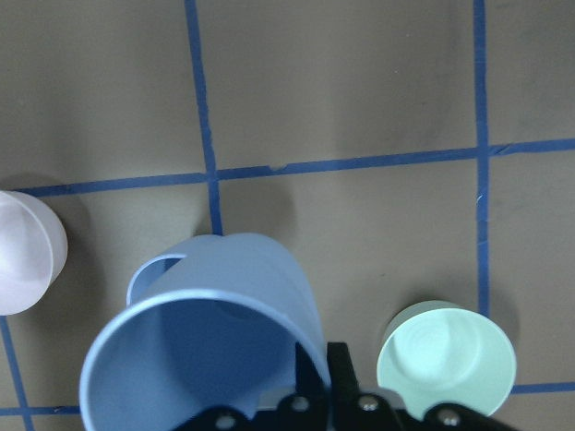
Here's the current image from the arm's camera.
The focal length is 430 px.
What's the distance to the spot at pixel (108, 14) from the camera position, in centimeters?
36.4

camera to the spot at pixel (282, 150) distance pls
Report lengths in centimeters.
37.9

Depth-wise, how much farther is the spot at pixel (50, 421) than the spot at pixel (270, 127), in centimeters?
7.7

